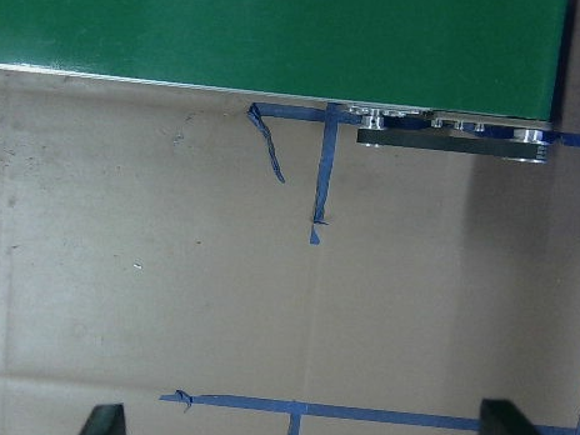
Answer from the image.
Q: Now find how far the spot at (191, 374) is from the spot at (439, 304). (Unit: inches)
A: 8.2 in
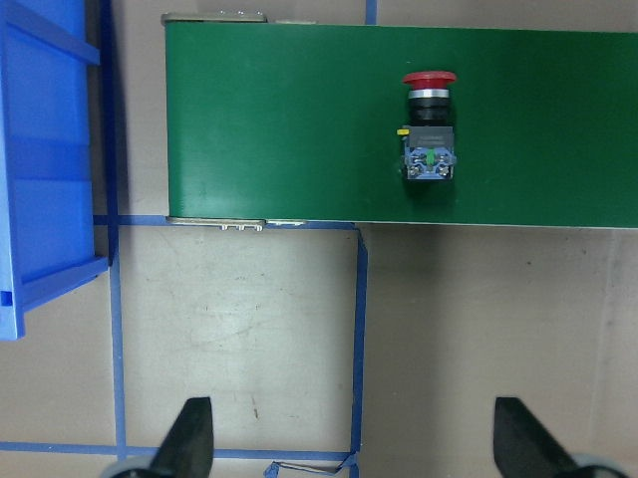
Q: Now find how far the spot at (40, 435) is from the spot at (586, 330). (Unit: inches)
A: 22.2 in
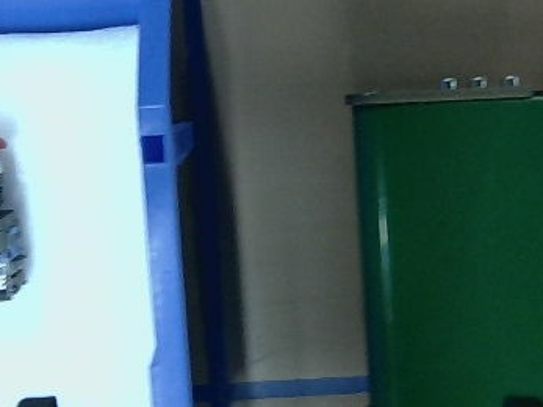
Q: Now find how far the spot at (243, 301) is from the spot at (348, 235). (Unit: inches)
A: 2.7 in
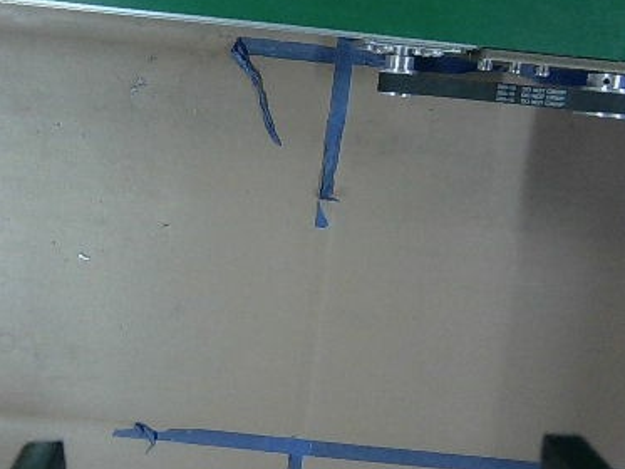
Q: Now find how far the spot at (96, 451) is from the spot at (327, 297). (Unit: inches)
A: 6.8 in
